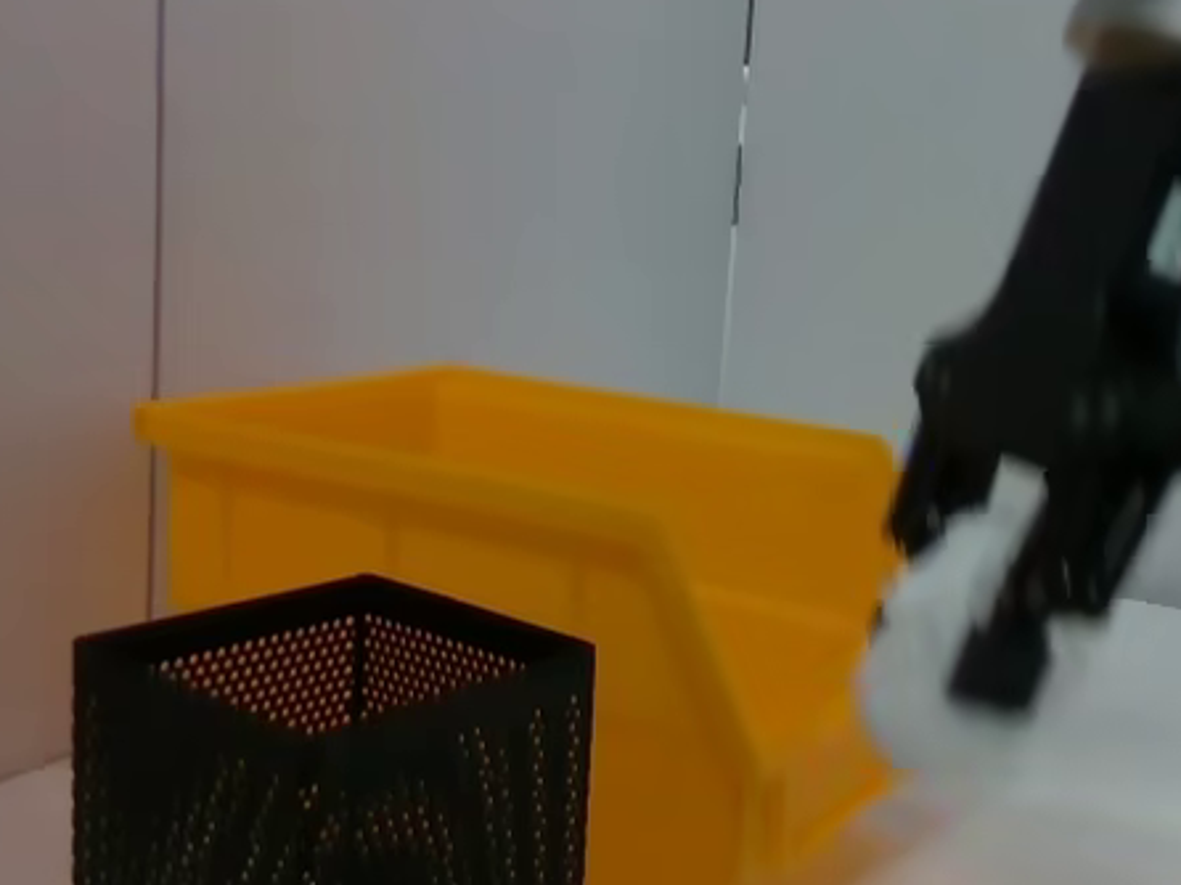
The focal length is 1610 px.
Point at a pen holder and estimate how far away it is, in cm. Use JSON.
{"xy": [332, 814], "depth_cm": 27.3}
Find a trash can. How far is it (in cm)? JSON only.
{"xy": [544, 576], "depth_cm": 41.8}
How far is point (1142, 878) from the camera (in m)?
0.492
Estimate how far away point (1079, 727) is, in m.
0.617
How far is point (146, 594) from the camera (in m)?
0.538
